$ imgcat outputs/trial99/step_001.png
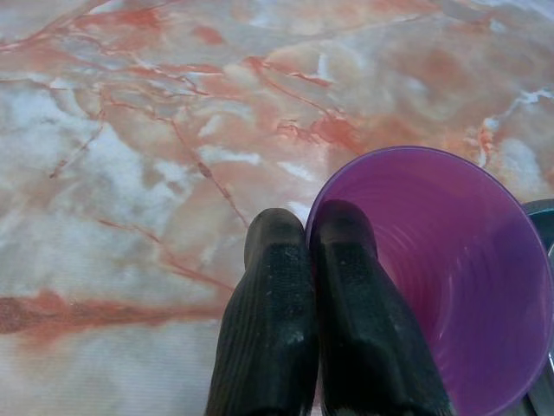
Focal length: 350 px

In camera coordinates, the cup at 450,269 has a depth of 0.13 meters.
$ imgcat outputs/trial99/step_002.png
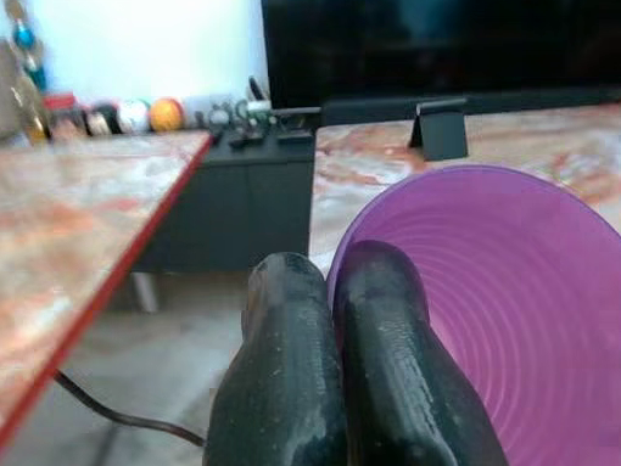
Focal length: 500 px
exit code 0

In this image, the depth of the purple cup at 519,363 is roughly 0.13 meters.
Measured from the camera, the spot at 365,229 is 0.11 meters away.
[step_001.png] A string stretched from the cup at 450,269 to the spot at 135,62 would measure 0.24 meters.
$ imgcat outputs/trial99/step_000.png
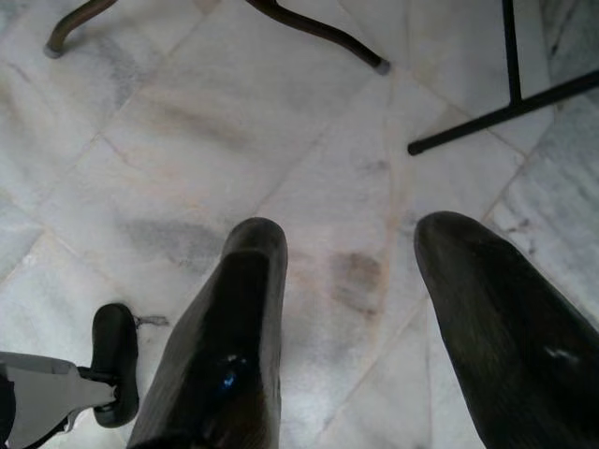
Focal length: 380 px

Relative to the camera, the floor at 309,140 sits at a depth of 0.69 meters.
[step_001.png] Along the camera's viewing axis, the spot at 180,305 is 0.17 meters out.
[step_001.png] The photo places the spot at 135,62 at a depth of 0.25 meters.
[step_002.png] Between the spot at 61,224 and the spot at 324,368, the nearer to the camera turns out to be the spot at 324,368.
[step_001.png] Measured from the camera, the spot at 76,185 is 0.19 meters away.
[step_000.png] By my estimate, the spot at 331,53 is 0.70 meters from the camera.
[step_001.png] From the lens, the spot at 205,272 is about 0.18 meters away.
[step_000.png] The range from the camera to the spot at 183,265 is 0.65 meters.
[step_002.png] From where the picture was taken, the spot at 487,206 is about 0.12 meters away.
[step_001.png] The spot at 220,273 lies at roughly 0.18 meters from the camera.
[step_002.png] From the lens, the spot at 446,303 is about 0.15 meters away.
